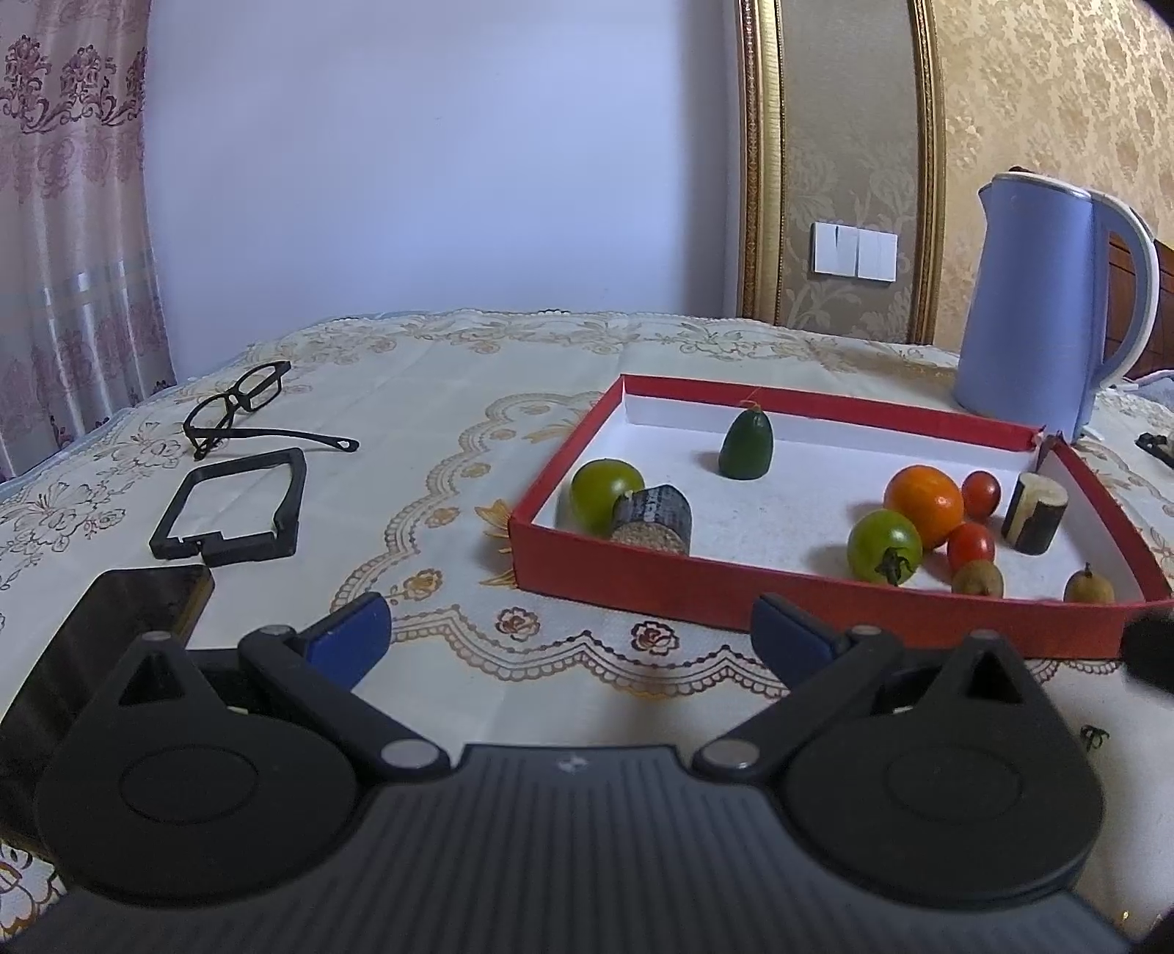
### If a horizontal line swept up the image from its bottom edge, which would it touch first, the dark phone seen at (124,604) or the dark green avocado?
The dark phone.

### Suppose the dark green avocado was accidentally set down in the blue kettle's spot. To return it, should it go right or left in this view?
Left.

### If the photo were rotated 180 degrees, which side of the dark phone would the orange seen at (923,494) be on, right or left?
Left.

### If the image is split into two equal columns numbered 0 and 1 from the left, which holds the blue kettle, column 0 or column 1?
Column 1.

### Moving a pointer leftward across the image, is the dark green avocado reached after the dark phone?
No.

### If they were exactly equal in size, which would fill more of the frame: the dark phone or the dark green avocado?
The dark phone.

